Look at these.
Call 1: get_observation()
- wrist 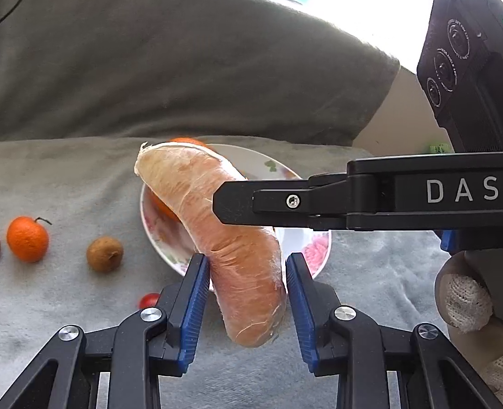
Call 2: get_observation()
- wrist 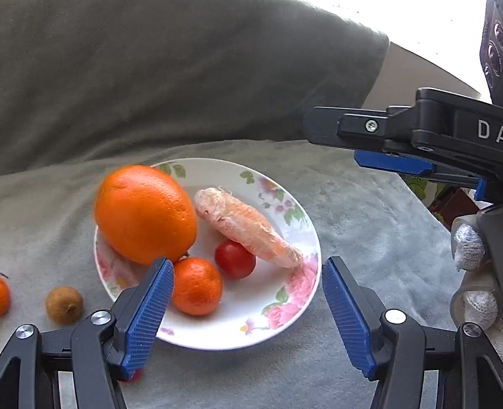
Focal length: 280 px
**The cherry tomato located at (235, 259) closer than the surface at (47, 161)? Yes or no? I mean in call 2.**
yes

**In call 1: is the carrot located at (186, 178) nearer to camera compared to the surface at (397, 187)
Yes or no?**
no

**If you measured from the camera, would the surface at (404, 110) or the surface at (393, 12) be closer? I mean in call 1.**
the surface at (404, 110)

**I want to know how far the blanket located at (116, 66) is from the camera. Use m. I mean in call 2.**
0.238 m

